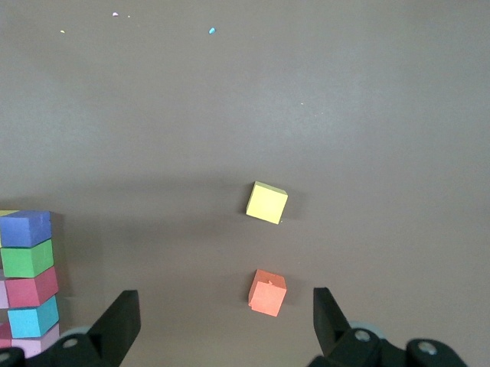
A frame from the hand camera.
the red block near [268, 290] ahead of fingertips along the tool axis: 39 centimetres.
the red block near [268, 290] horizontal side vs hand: Right.
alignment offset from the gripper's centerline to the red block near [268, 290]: Right 6 centimetres / down 19 centimetres.
